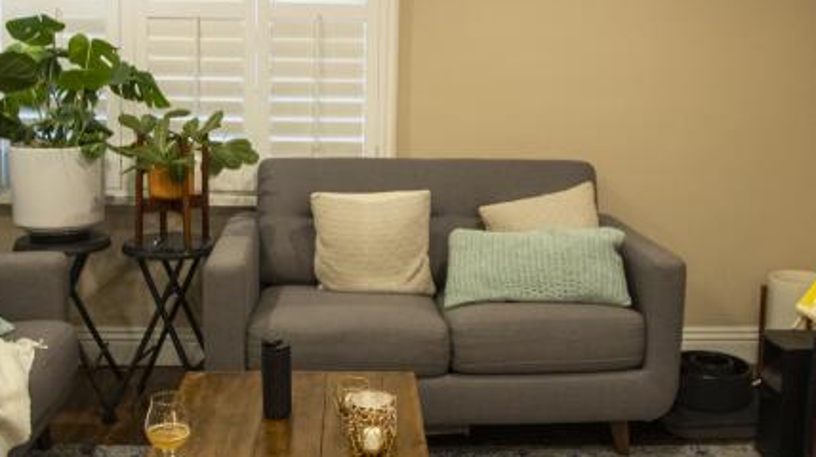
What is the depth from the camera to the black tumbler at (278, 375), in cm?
258.6
